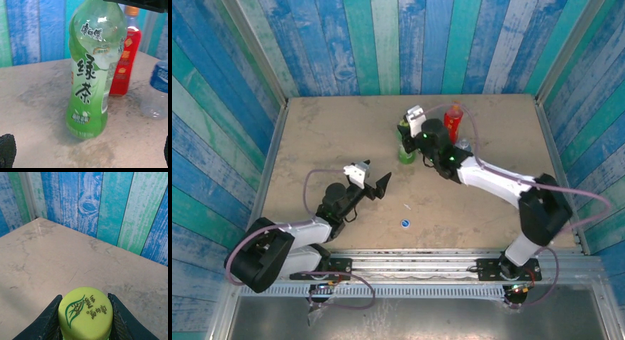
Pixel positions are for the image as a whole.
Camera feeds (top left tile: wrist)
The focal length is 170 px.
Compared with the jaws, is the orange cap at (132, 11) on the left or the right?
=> Right.
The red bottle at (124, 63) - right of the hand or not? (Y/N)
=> Y.
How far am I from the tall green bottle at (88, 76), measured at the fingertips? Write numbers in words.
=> Twelve centimetres.
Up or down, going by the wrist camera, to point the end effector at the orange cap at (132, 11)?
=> Up.
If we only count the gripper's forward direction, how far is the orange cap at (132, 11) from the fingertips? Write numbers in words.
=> Thirty-one centimetres.
